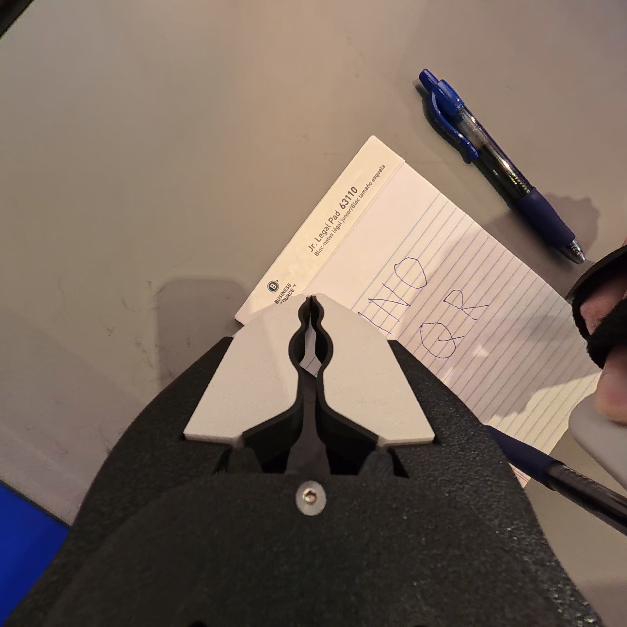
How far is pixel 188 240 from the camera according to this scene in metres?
0.14

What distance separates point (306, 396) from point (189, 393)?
0.09m

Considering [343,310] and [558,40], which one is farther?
[558,40]

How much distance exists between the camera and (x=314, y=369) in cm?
15.1

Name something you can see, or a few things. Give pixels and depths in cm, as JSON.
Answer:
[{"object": "grey table", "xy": [169, 169], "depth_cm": 14.1}, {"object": "silver hex screw", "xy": [310, 498], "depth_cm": 5.2}, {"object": "notepad", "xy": [424, 258], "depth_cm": 15.4}]

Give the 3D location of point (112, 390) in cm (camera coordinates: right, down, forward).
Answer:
(-11.0, 4.2, 14.4)

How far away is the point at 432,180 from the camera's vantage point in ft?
0.50

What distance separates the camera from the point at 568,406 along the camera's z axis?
6.50 inches

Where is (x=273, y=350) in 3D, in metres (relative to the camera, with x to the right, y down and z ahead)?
(-0.014, 0.013, 0.090)

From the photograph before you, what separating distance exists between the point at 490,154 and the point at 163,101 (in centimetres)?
18.0

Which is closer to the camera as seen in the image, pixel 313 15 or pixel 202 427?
pixel 202 427

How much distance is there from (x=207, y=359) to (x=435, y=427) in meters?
0.07

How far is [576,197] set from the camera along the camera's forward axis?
15.9 cm

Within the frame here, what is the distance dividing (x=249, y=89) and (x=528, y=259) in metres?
0.19

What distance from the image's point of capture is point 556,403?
0.540 feet

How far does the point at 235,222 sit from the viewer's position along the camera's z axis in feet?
0.48

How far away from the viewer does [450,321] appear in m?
0.16

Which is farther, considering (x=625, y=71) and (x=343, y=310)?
(x=625, y=71)
